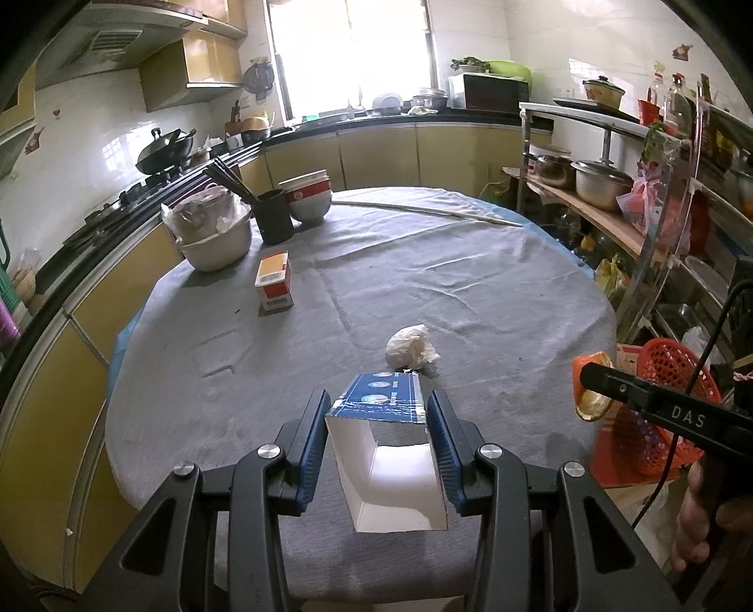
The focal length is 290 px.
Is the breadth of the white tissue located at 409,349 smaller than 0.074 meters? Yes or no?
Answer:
yes
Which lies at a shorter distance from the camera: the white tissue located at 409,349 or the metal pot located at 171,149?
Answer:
The white tissue, by the look of it.
